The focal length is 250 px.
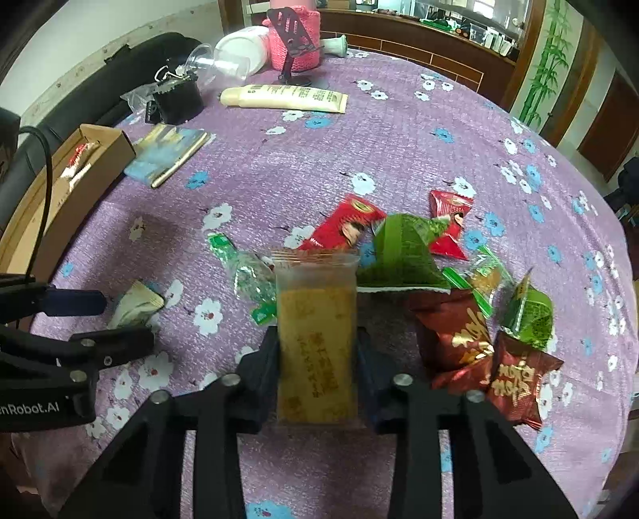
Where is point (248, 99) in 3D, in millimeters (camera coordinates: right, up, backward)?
(-74, 184, -212)

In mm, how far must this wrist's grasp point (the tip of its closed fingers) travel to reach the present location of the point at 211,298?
64

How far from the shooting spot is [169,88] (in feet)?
0.601

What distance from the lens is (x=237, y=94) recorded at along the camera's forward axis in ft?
0.693

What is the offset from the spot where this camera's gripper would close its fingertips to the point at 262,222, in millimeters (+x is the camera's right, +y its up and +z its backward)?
(-36, 66, -24)

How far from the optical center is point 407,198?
0.540 feet

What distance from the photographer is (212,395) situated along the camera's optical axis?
0.067 m

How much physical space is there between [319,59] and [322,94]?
0.161 m

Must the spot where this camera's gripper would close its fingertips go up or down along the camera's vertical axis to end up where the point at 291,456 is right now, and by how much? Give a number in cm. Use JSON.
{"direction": "down", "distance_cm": 5.7}

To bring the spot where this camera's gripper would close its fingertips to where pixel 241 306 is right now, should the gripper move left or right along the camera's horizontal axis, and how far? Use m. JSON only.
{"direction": "left", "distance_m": 0.043}

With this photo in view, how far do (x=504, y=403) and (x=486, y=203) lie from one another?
0.158 m

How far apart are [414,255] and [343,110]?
191 millimetres

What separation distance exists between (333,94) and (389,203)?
161mm

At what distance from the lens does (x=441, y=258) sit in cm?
14.4

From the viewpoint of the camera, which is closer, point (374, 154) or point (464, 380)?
point (464, 380)

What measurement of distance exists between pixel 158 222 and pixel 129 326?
8.5 centimetres

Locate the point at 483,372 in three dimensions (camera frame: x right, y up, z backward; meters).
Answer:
(0.082, -0.051, -0.093)

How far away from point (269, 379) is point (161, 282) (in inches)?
4.04

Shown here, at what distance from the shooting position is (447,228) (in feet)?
0.443

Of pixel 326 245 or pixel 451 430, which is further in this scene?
pixel 326 245

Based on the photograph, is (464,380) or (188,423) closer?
(188,423)

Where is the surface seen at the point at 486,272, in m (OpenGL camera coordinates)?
(0.102, -0.002, -0.123)

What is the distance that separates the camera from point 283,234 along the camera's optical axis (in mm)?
150

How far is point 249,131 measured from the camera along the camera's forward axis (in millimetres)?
204

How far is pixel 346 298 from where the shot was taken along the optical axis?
0.355ft

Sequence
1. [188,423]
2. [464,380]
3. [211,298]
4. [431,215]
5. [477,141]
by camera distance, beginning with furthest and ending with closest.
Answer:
[477,141] → [431,215] → [211,298] → [464,380] → [188,423]

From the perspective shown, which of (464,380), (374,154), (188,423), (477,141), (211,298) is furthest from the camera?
(477,141)
